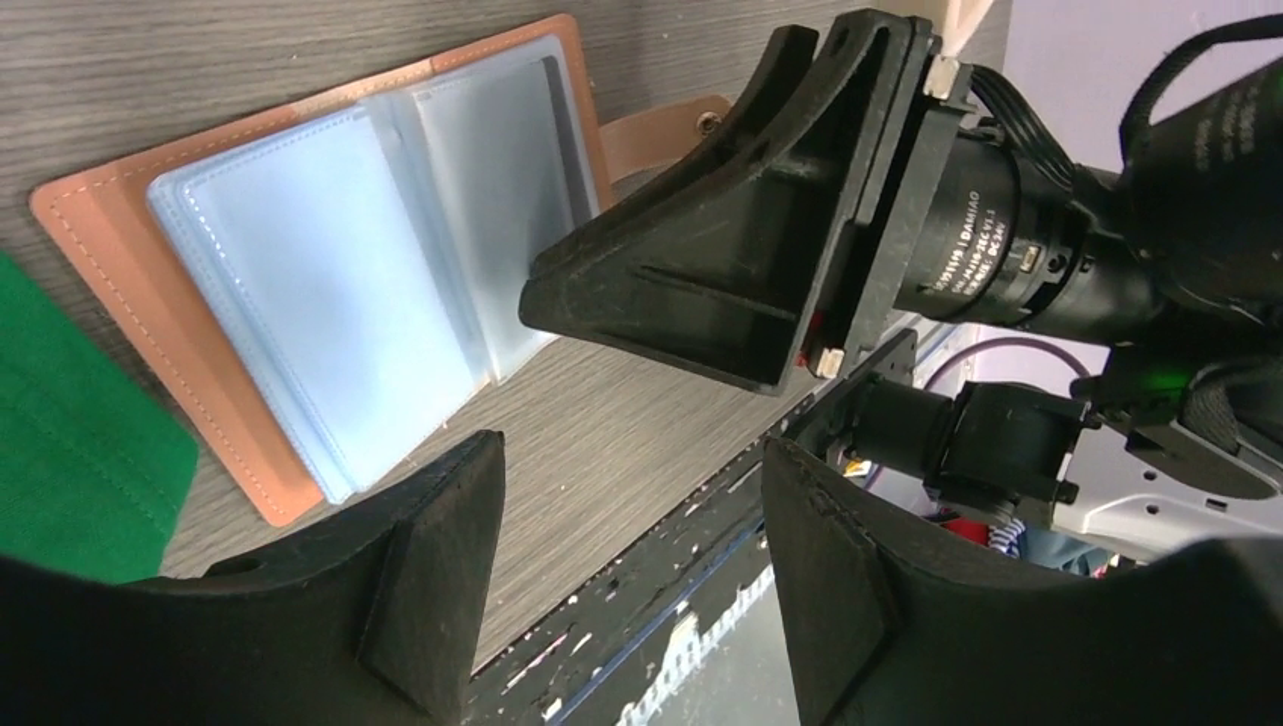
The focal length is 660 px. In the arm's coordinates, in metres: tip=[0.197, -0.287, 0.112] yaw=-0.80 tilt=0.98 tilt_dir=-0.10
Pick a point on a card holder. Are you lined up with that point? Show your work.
Card holder: pixel (359, 230)
Spot straight below the gripper: (422, 368)
Offset right in the image ~ -0.016 m
Offset up in the image ~ 0.044 m
Image right, in the arm's axes = (cos(yaw), sin(yaw)) = (cos(-0.80), sin(-0.80)) = (0.697, -0.717)
Image up, in the arm's axes = (-sin(yaw), cos(yaw)) = (0.717, 0.697)
Move = offset right * image right + offset up * image up = -0.016 * (0.697, -0.717) + 0.044 * (0.717, 0.697) = (0.020, 0.042) m
New position = tip + move = (0.197, -0.287) + (0.020, 0.042) = (0.217, -0.245) m
Distance to move = sqrt(0.020**2 + 0.042**2) = 0.047 m
Lined up (within 0.02 m)? 0.047 >= 0.02, so no
